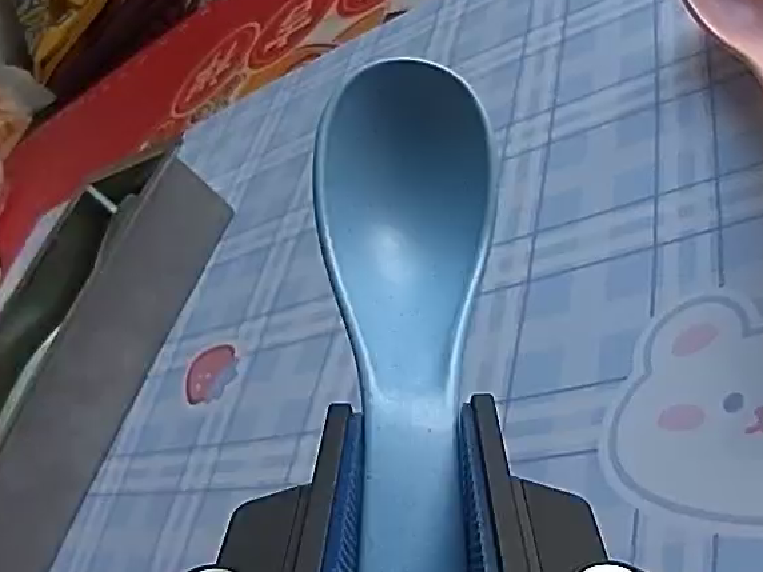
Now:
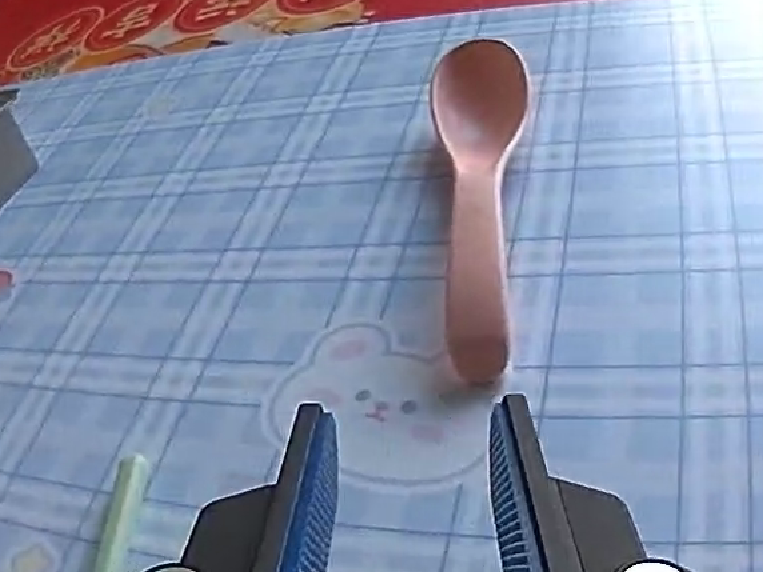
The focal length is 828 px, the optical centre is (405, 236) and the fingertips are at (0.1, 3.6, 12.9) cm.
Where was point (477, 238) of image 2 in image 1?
out of view
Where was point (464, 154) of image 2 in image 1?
[752, 40]
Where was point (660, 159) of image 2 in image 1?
out of view
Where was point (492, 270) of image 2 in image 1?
out of view
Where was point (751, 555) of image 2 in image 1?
out of view
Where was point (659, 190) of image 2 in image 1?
out of view
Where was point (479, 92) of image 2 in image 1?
out of view
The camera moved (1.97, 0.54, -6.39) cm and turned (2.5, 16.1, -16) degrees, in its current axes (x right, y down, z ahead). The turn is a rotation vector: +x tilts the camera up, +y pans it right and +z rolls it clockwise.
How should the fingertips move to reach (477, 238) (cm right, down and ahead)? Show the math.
Same point in image 1: out of view, so can't triangulate
Estimated depth ≈ 22.5 cm
Right of the camera = (x − centre x) × depth / focal length = (477 − 405) × 22.5 / 828 = 2.0 cm
Down from the camera = (y − centre y) × depth / focal length = (238 − 236) × 22.5 / 828 = 0.1 cm
Offset = (right, down, depth) − fingertips = (2.0, 0.1, 22.5) − (0.1, 3.6, 12.9) = (1.9, -3.5, 9.6) cm
Between the fingers? no
